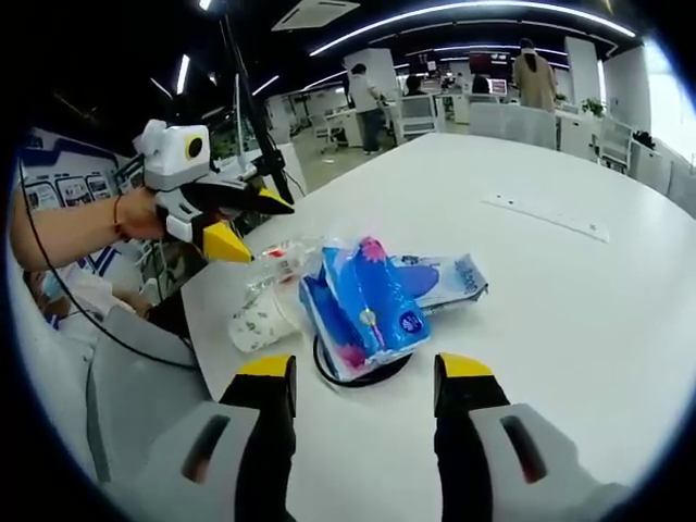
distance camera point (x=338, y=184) Maybe 660 mm.
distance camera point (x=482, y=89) Maybe 1854 mm.
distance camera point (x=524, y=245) Maybe 300 mm.
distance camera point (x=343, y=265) Maybe 249 mm.
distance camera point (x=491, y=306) Maybe 243 mm.
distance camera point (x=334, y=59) Maybe 3802 mm.
